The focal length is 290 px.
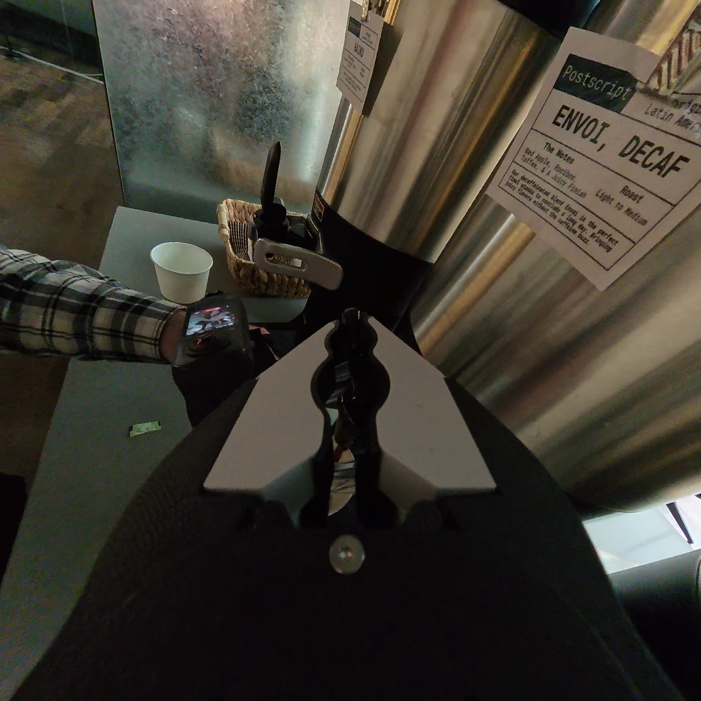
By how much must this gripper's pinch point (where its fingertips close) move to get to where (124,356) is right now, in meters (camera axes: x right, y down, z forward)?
(-0.216, 0.021, 0.128)

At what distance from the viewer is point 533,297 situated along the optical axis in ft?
0.475

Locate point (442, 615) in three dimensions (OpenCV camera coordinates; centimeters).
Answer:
(1.3, 3.9, 4.3)

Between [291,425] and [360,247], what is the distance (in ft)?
0.950

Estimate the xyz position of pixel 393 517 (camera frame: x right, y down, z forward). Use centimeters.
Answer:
(2.8, 11.0, 19.4)

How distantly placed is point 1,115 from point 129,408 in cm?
429.1

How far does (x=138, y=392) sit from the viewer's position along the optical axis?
16.62 inches

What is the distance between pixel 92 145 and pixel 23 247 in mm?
1887

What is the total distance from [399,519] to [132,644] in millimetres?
179

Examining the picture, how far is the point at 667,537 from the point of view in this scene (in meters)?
1.331

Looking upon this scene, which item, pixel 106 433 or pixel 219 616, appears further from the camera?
pixel 106 433

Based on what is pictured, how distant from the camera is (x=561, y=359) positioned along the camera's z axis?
5.60 inches

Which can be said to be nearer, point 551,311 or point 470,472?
point 470,472

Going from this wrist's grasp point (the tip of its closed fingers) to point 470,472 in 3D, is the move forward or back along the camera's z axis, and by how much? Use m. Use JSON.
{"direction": "back", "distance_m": 0.086}

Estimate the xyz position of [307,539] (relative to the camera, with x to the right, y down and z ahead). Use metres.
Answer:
(-0.007, 0.033, 0.051)

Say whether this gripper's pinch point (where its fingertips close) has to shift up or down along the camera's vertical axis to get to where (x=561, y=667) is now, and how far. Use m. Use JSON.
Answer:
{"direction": "down", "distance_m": 0.056}

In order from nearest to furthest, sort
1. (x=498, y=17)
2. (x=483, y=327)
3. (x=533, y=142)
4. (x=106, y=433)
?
(x=533, y=142)
(x=483, y=327)
(x=498, y=17)
(x=106, y=433)

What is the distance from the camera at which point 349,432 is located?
7.63 inches

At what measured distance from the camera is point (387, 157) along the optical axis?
0.908 ft

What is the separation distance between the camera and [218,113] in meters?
0.683

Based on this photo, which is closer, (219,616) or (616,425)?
(219,616)

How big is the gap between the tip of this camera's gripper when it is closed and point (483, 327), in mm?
78

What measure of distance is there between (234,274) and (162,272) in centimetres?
13.6

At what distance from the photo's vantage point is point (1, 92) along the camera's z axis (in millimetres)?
2984

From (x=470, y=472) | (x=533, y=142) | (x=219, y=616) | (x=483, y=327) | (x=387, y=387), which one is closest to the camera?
(x=219, y=616)

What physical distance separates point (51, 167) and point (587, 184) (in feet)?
12.205

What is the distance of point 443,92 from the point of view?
0.774 feet
